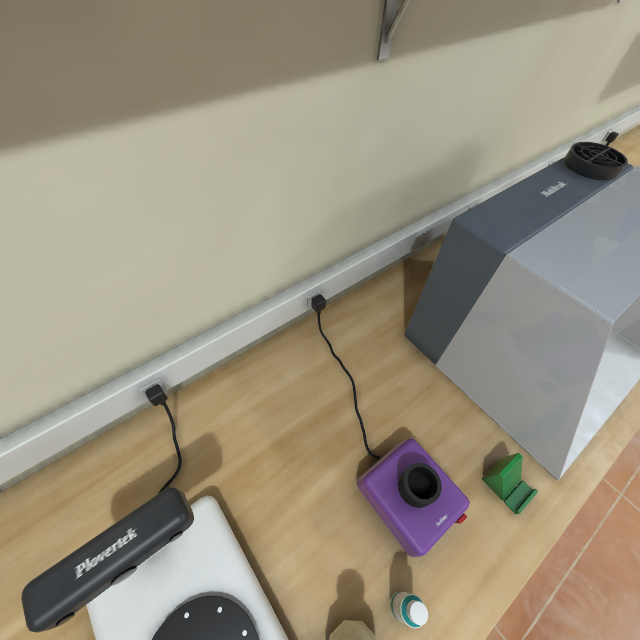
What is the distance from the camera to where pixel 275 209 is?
0.53 meters

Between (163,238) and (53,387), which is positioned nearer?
(163,238)

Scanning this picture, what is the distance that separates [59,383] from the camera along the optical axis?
497mm

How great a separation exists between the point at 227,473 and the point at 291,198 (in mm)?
485

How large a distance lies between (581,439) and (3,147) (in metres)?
0.94

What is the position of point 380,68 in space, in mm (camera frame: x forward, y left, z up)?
(476, -86, 356)

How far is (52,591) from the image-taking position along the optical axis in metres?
0.34

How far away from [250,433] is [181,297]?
0.29 metres

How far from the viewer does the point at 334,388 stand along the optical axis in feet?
2.30

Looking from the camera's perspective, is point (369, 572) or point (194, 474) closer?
point (369, 572)

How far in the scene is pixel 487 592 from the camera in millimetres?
510

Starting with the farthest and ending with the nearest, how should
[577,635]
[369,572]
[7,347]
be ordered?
[577,635]
[369,572]
[7,347]

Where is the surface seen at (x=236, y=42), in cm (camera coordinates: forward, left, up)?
(34.8, 8.6, 28.7)

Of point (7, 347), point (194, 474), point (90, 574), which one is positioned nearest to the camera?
point (90, 574)

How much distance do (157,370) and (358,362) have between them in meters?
0.40

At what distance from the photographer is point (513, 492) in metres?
0.59

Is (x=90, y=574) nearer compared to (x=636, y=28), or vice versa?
(x=90, y=574)

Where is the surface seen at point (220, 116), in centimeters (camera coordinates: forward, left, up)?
(38.6, 11.4, 23.4)

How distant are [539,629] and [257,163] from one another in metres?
1.65

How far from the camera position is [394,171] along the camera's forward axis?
652 mm

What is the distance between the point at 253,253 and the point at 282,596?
529mm

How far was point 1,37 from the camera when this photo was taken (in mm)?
252

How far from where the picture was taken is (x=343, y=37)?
41.4 centimetres
